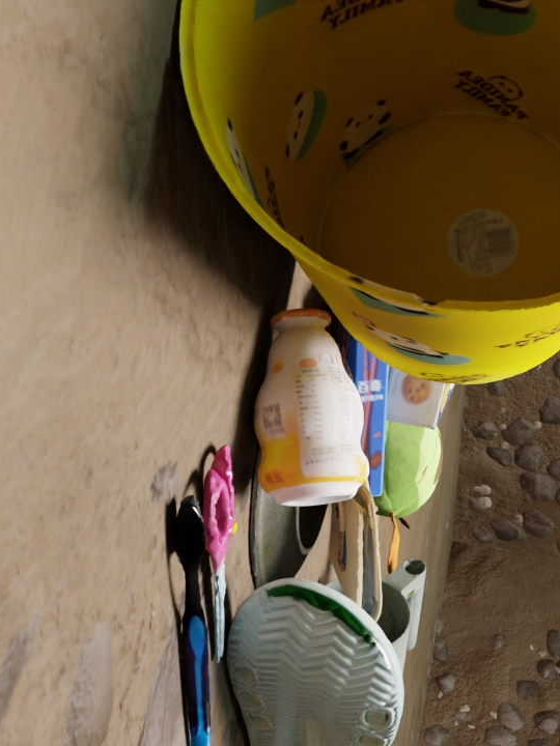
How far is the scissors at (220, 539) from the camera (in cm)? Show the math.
Edges: (214, 451), (223, 655)
Actual size across the line of sight ≈ 10.4 cm
Apparent size = √((223 − 214)² + (655 − 451)²) = 204 px
Focal length ≈ 950 px
Distance = focal length × actual size ÷ apparent size = 950 × 10.4 ÷ 204 = 48.4 cm
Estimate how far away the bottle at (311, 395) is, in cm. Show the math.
Edges: (302, 308), (312, 506)
Actual size across the line of sight ≈ 11.2 cm
Apparent size = √((312 − 302)² + (506 − 308)²) = 198 px
Distance = focal length × actual size ÷ apparent size = 950 × 11.2 ÷ 198 = 53.7 cm
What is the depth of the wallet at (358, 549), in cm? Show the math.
Edges: (362, 483), (374, 618)
Actual size across the line of sight ≈ 9.1 cm
Apparent size = √((374 − 362)² + (618 − 483)²) = 136 px
Distance = focal length × actual size ÷ apparent size = 950 × 9.1 ÷ 136 = 63.6 cm
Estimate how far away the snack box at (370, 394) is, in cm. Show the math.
Edges: (335, 319), (379, 497)
Actual size across the line of sight ≈ 13.4 cm
Apparent size = √((379 − 335)² + (497 − 319)²) = 183 px
Distance = focal length × actual size ÷ apparent size = 950 × 13.4 ÷ 183 = 69.6 cm
